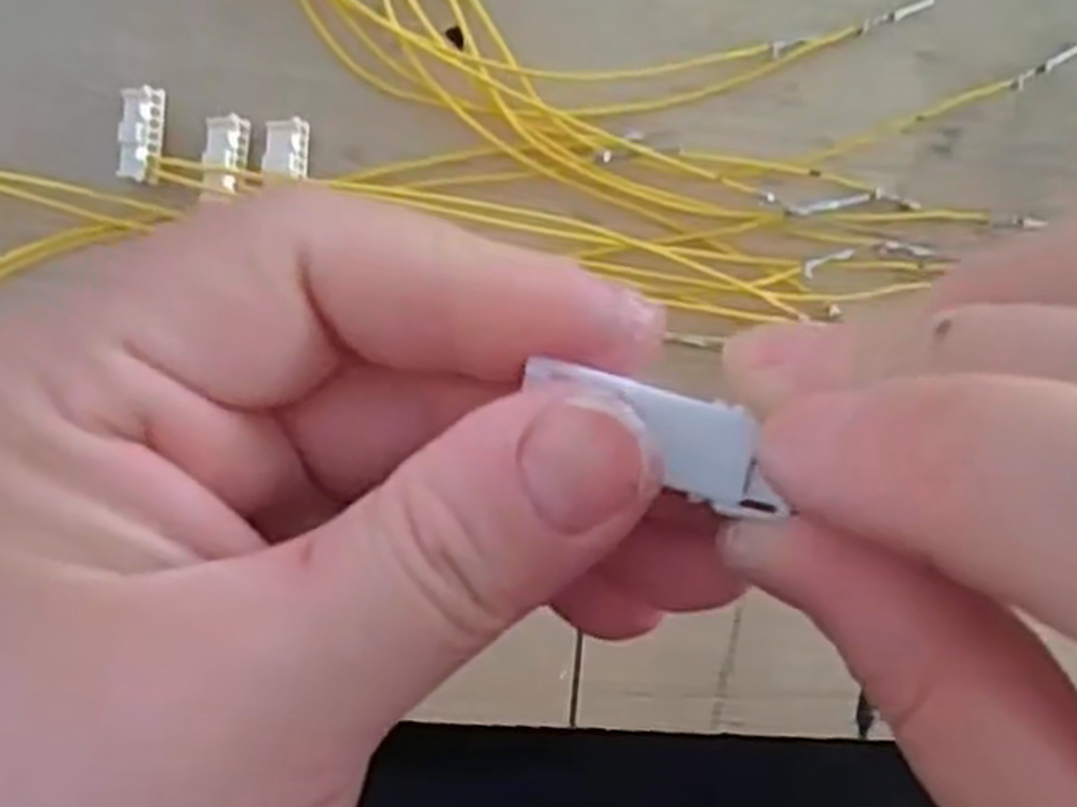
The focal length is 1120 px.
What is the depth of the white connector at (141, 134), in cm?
24.4
